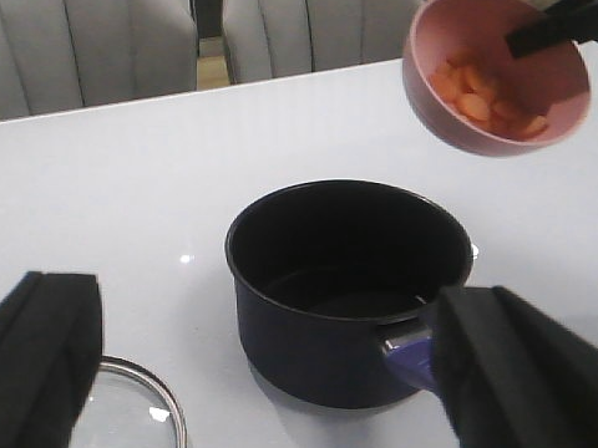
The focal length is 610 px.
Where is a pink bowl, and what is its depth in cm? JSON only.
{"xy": [471, 18], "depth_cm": 46.2}
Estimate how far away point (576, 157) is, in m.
0.707
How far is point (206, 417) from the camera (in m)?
0.413
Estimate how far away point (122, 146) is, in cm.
78.1
